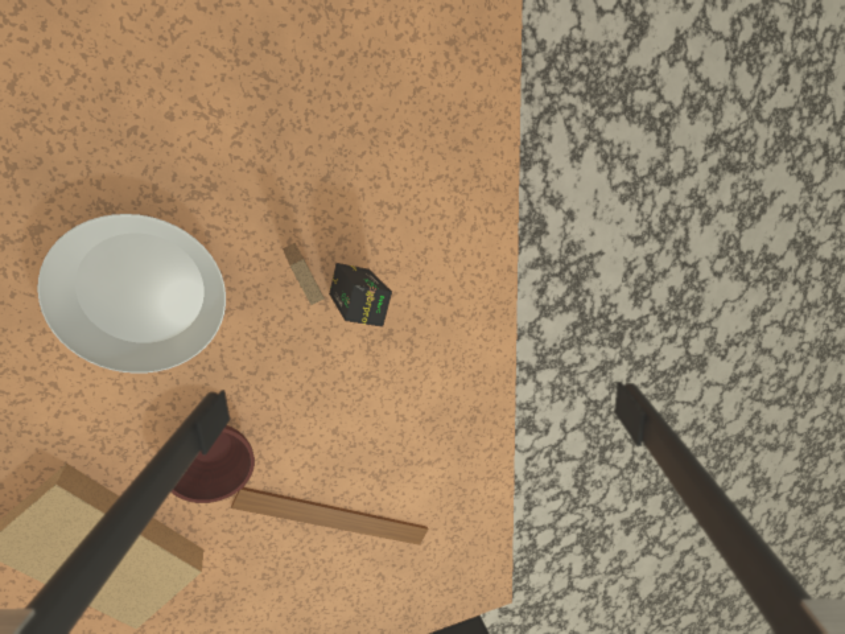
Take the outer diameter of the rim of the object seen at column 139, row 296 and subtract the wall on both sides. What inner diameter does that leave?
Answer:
14.5 cm
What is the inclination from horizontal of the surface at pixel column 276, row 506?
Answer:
0 deg
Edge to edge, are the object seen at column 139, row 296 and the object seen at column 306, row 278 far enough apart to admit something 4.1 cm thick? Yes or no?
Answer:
yes
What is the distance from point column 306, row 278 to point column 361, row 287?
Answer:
4.8 cm
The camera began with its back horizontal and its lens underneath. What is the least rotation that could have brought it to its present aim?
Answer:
27 deg
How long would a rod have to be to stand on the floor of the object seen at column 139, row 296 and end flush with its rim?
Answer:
2.6 cm
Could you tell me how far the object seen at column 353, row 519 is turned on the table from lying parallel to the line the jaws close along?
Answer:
30 deg
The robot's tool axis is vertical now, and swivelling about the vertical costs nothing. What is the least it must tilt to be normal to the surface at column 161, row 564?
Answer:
0 deg
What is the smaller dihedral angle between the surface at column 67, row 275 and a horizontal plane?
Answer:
44 deg
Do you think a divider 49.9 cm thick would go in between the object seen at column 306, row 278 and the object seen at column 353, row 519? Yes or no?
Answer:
no
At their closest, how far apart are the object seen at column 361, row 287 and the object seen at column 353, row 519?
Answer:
24.6 cm
